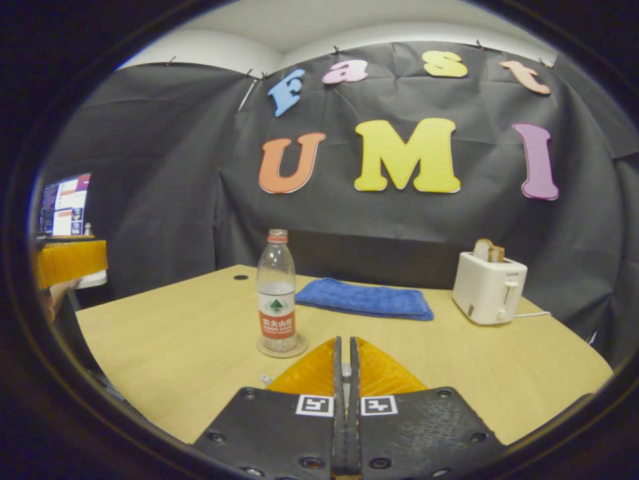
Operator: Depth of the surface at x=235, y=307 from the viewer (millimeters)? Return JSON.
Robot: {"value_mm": 510}
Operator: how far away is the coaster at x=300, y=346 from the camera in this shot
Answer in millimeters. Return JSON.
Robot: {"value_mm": 345}
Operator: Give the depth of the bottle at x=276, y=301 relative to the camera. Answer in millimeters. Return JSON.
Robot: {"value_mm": 309}
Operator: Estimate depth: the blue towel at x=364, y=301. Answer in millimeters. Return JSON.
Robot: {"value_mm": 530}
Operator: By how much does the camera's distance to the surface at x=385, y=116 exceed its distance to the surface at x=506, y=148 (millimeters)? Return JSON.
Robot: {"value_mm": 247}
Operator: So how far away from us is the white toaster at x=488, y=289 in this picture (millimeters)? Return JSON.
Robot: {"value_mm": 345}
